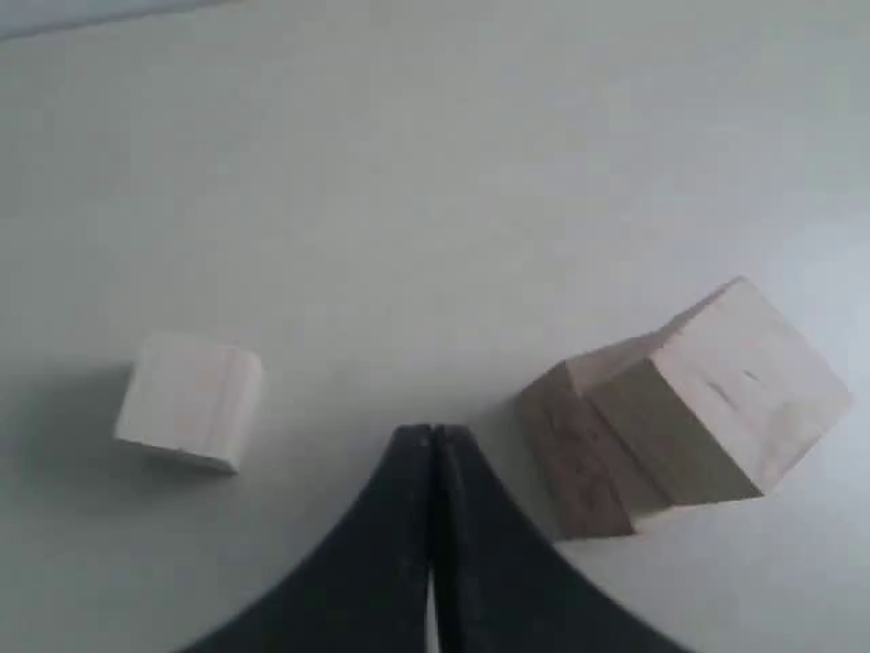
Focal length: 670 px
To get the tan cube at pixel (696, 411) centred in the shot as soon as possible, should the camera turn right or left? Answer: Right
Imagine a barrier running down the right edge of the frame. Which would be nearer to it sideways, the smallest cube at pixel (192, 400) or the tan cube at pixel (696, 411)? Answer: The tan cube
